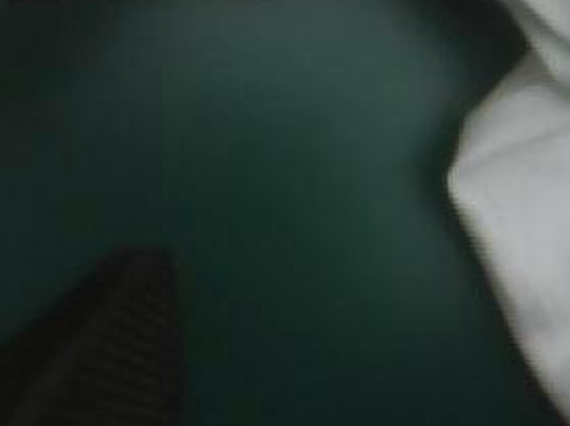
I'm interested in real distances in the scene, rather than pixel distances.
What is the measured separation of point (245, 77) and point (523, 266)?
0.140 ft

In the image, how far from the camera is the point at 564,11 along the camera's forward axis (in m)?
0.100

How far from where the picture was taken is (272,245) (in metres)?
0.132

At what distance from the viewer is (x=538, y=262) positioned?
12.7 centimetres

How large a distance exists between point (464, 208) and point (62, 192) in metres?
0.049

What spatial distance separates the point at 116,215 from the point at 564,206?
56mm

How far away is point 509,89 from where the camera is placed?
0.126 m

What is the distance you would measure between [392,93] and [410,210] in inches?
0.61

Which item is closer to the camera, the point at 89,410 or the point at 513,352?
the point at 89,410

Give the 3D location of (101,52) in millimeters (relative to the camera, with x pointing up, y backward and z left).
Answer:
(20, -130, 23)

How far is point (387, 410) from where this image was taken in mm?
133

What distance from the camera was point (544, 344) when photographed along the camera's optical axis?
12.9 centimetres

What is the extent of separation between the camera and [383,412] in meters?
0.133

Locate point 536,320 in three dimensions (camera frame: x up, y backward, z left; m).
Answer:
(-0.014, -0.128, -0.031)

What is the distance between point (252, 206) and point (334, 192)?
0.010 meters

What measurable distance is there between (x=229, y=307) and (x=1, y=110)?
3.7cm

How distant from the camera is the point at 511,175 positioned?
0.127m

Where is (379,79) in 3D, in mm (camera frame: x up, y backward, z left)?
(17, -131, -12)

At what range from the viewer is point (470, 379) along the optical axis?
0.438 ft

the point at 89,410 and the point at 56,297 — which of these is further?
the point at 56,297
